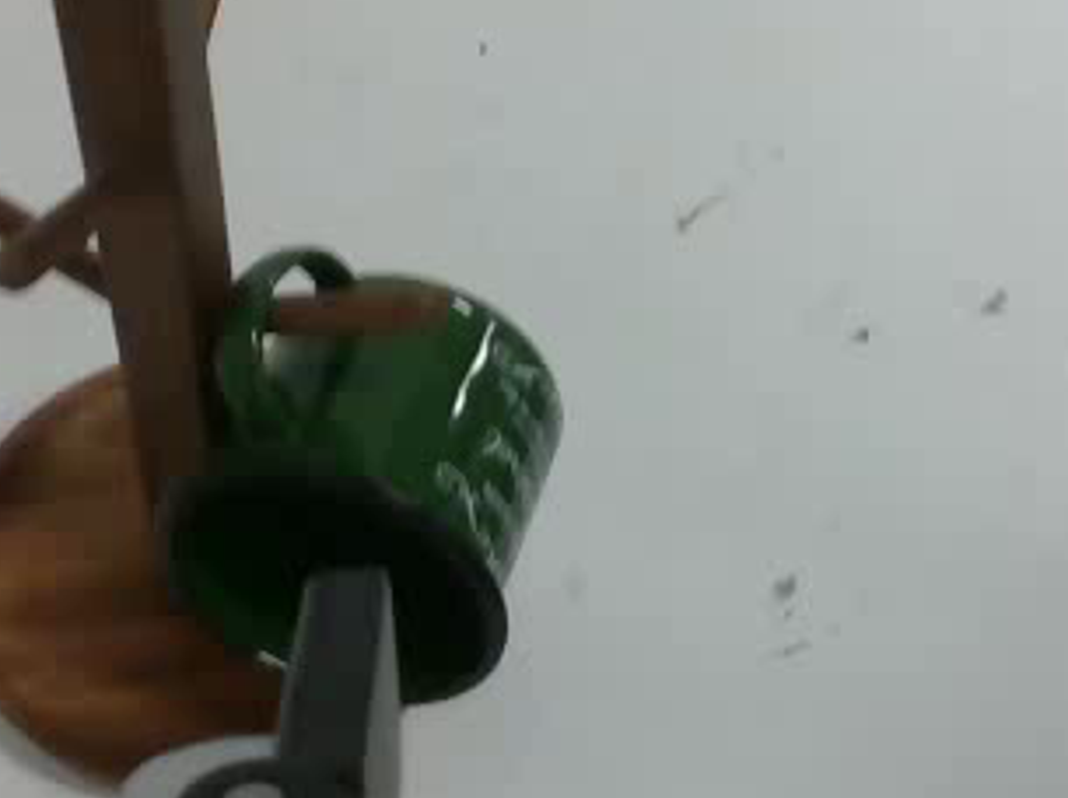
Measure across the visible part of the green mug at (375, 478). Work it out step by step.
Actual span ≈ 7.6 cm
Edges: (226, 434), (525, 523)
Span in pixels = √((525 − 226)² + (523 − 434)²) = 312 px
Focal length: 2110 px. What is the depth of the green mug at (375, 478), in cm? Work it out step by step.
Distance from the camera = focal length × actual span / span in pixels = 2110 × 7.6 / 312 = 51.4 cm
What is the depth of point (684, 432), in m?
0.67
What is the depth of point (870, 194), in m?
0.74
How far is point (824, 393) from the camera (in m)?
0.69
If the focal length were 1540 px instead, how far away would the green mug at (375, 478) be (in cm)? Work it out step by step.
Distance from the camera = focal length × actual span / span in pixels = 1540 × 7.6 / 312 = 37.5 cm
